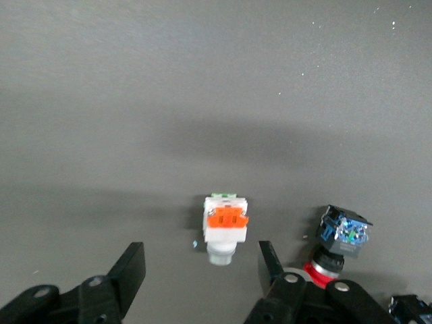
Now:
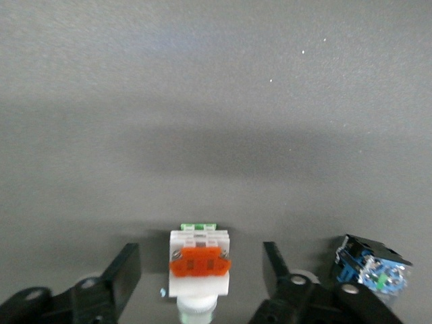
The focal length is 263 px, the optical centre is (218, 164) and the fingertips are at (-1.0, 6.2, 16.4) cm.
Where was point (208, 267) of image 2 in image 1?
[232, 222]
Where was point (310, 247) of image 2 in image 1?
[302, 213]
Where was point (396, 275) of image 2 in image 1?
[361, 232]
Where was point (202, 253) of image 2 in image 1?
[229, 211]
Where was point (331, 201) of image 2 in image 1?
[318, 180]
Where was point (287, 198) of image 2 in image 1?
[287, 177]
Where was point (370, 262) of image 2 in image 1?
[343, 222]
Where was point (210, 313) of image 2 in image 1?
[230, 256]
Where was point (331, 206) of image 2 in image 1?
[318, 184]
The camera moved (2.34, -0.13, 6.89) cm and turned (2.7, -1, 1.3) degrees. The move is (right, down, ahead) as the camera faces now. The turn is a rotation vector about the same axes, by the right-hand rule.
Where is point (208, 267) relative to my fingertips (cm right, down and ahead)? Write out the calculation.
Match in image 1: (232, 222)
Lens distortion: small
Without the rotation = (232, 222) rotated by (-2.7, 1, -1.3) degrees = (238, 235)
Parallax in y = 235 - 267 = -32 px
Pixels from centre = 235 - 164 = 71 px
Depth = (focal length * move down - pixels from centre * move ahead) / parallax = (263 * (-0.13) - 71 * 6.89) / (-32) = (-34.19 - 489.19) / (-32) = -523.38 / (-32) = 16.4 cm
Right of the camera = (x - centre x) * depth / focal length = (208 - 218) * 16.4 / 263 = -0.6 cm
Down from the camera = (y - centre y) * depth / focal length = (267 - 164) * 16.4 / 263 = 6.4 cm
From the fingertips = (right, down, depth) - fingertips = (-0.6, 6.4, 16.4) - (-1.0, 6.2, 16.4) = (0.4, 0.2, 0.0) cm
Is that point where the fingertips would close? yes
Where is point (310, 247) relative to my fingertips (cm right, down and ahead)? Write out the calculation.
Match in image 1: (302, 213)
Lens distortion: small
Without the rotation = (302, 213) rotated by (-2.7, 1, -1.3) degrees = (309, 224)
Parallax in y = 224 - 247 = -23 px
Pixels from centre = 224 - 164 = 60 px
Depth = (focal length * move down - pixels from centre * move ahead) / parallax = (263 * (-0.13) - 60 * 6.89) / (-23) = (-34.19 - 413.4) / (-23) = -447.59 / (-23) = 19.5 cm
Right of the camera = (x - centre x) * depth / focal length = (310 - 218) * 19.5 / 263 = 6.8 cm
Down from the camera = (y - centre y) * depth / focal length = (247 - 164) * 19.5 / 263 = 6.2 cm
From the fingertips = (right, down, depth) - fingertips = (6.8, 6.2, 19.5) - (-1.0, 6.2, 16.4) = (7.8, 0.0, 3.1) cm
Is that point where the fingertips would close? no
